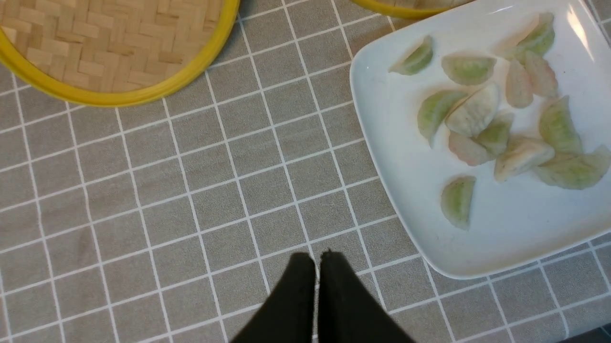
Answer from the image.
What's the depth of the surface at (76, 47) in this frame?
Measured from the camera, the surface at (76, 47) is 426 mm away.
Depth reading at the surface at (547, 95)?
The surface at (547, 95) lies at roughly 387 mm from the camera.
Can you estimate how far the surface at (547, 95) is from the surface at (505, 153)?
The vector from the surface at (505, 153) to the surface at (547, 95) has a length of 66 mm.
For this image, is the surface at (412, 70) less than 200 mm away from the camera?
No
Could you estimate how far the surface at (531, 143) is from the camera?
The camera depth at the surface at (531, 143) is 373 mm.
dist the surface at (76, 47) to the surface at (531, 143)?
The distance of the surface at (76, 47) from the surface at (531, 143) is about 435 mm.
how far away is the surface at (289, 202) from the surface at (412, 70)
The surface at (412, 70) and the surface at (289, 202) sit about 168 mm from each other.
